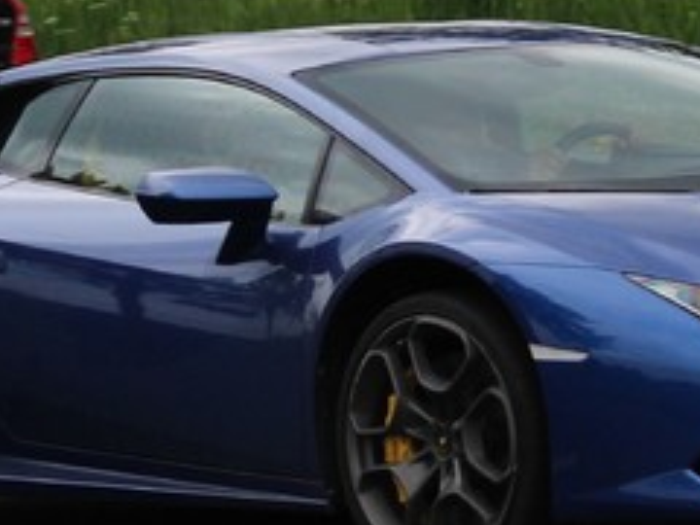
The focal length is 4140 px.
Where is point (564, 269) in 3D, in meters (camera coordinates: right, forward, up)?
(0.44, 8.41, -0.01)

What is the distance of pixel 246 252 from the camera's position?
29.6 ft

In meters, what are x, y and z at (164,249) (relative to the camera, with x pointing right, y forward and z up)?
(-0.41, 9.21, 0.03)

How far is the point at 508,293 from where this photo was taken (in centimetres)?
841

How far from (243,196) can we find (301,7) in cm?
1462

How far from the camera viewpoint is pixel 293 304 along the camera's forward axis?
888 centimetres

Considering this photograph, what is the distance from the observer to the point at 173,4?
24.1 metres

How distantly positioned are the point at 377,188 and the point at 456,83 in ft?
1.79

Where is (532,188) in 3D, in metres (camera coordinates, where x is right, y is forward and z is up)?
(0.39, 8.86, 0.16)

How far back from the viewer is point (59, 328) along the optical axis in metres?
9.44

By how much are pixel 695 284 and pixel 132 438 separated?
159cm

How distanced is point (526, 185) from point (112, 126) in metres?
1.25

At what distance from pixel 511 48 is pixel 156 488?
4.47 feet

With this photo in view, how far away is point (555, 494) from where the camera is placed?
8410mm

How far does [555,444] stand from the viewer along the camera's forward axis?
27.4ft

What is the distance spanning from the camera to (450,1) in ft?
76.5

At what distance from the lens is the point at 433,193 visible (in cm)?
881

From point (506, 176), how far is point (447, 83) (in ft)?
1.66
